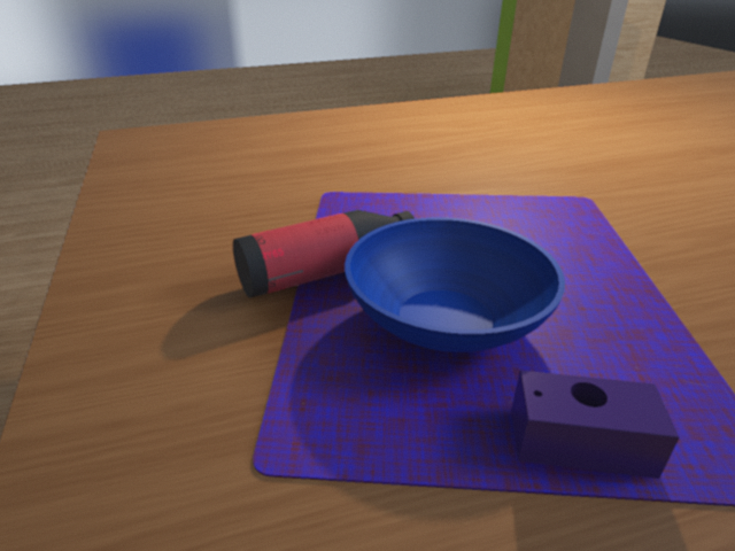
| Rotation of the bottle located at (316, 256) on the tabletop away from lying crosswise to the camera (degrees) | 29° |
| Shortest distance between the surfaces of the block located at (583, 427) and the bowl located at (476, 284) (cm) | 2.4 centimeters |
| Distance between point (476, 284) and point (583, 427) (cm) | 18.8 centimeters |
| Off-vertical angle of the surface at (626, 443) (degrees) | 0° |
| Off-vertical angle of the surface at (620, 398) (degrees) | 90° |
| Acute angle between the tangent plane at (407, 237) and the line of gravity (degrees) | 26° |
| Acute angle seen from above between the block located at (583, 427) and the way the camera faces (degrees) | 83° |
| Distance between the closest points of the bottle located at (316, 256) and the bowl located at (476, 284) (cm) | 1.3 centimeters |
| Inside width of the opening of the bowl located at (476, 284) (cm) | 16.2 centimeters |
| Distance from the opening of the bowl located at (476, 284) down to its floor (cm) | 5.0 centimeters |
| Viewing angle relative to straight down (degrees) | 57° |
